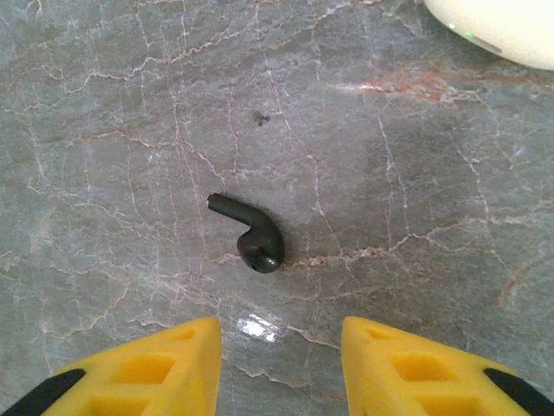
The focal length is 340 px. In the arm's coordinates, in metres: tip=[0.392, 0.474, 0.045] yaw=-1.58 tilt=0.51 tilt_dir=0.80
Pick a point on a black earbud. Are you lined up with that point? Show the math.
Black earbud: at (260, 246)
Going straight down, the gripper lands at: (304, 306)
Error right in the image ≈ -0.010 m
Error up in the image ≈ 0.021 m
Image right, in the arm's axes = (cos(yaw), sin(yaw)) = (cos(-1.58), sin(-1.58)) = (-0.009, -1.000)
Image up, in the arm's axes = (-sin(yaw), cos(yaw)) = (1.000, -0.009)
Move = error right * image right + error up * image up = -0.010 * (-0.009, -1.000) + 0.021 * (1.000, -0.009) = (0.021, 0.010) m
Goal = tip + move = (0.392, 0.474) + (0.021, 0.010) = (0.413, 0.484) m
Length of the move = sqrt(0.021^2 + 0.010^2) = 0.023 m
Lined up (within 0.02 m)? 0.023 >= 0.02, so no
